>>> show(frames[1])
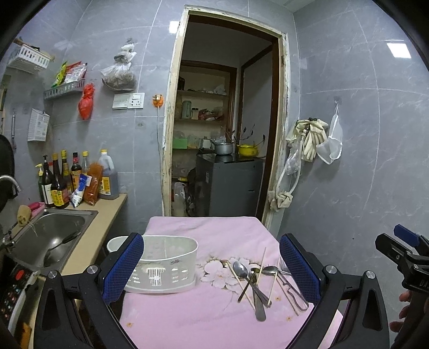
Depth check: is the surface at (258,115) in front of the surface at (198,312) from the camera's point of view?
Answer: No
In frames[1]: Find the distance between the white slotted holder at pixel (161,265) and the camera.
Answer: About 279 mm
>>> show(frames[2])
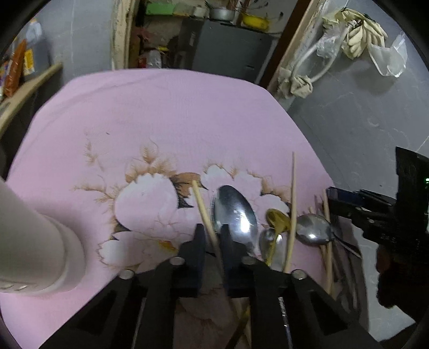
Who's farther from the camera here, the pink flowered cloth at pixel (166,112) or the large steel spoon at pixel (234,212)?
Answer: The pink flowered cloth
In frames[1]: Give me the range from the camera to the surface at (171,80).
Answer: About 729 mm
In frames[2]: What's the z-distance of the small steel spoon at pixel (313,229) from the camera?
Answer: About 140 mm
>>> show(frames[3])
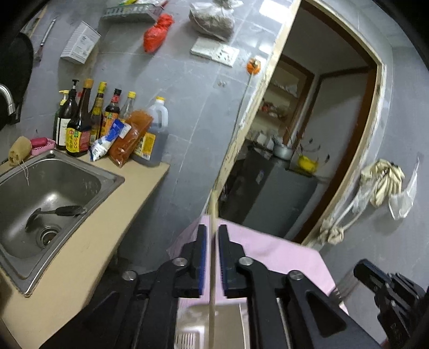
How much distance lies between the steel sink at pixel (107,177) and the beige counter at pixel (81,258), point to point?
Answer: About 278 mm
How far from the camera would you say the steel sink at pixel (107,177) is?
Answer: About 410 mm
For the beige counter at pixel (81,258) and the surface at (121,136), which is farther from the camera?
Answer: The surface at (121,136)
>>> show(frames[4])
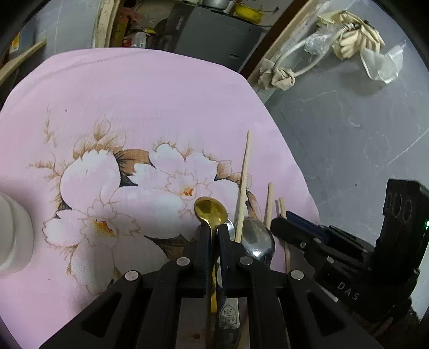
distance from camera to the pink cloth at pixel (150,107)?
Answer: About 154 mm
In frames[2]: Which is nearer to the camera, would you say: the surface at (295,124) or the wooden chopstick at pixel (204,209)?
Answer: The wooden chopstick at pixel (204,209)
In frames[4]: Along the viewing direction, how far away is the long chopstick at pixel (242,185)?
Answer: About 163 mm
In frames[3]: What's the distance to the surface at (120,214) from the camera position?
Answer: About 320 mm
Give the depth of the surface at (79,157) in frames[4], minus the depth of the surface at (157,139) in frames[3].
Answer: -439 mm
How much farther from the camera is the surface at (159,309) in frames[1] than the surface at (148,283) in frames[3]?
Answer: 201 mm
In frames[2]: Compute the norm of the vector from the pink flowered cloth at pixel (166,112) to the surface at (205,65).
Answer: About 890 mm
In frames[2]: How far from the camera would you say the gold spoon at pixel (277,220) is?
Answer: About 146 mm
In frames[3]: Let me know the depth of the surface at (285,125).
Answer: About 1810 mm
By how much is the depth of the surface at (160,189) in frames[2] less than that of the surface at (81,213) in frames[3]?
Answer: 131 mm
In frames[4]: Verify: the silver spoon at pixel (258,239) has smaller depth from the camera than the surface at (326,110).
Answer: Yes
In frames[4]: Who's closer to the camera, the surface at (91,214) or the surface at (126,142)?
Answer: The surface at (91,214)
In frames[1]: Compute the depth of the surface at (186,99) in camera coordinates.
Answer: About 1995 mm
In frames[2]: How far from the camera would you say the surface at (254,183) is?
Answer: About 166 mm
